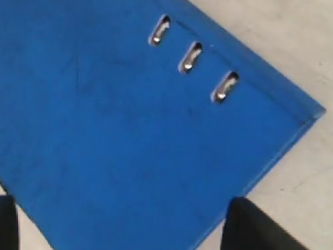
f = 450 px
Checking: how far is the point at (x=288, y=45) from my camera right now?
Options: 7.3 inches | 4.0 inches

7.3 inches

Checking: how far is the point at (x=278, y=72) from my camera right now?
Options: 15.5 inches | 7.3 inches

7.3 inches

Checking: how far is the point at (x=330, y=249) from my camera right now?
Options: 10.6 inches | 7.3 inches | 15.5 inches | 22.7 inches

7.3 inches

